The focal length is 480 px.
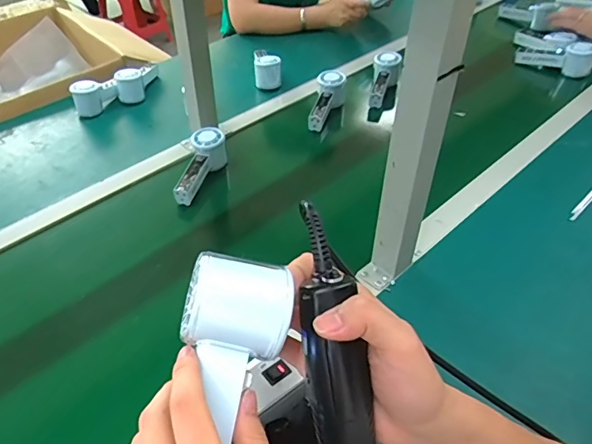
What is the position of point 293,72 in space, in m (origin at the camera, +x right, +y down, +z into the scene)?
(-0.007, -0.342, 1.082)

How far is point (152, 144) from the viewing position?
932 millimetres

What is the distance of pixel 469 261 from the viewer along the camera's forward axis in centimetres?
66.8

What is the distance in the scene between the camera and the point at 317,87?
98.2 centimetres

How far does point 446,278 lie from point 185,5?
55.8 cm

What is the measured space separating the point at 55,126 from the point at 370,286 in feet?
2.363

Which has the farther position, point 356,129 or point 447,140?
point 447,140

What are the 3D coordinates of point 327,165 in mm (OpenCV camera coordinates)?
(85, -158, 1336)

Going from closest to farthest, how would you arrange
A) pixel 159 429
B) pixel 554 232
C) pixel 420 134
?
pixel 159 429
pixel 420 134
pixel 554 232

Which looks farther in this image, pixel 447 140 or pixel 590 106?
pixel 447 140

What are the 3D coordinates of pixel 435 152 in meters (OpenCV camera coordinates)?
(0.154, -0.078, 0.544)

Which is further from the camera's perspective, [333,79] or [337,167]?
[337,167]

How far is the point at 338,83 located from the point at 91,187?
1.684 feet

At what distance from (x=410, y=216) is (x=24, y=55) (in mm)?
1293

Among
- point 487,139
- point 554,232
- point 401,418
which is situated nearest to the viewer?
point 401,418

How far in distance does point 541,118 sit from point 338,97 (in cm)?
52.6

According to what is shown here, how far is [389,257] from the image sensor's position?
25.40 inches

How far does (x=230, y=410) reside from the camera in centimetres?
27.3

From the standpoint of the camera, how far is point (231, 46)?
125.5 cm

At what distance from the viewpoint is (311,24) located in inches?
50.17

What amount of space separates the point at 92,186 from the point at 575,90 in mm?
1048

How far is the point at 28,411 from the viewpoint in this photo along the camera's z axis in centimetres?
56.8

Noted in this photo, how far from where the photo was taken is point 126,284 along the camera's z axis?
0.640 meters
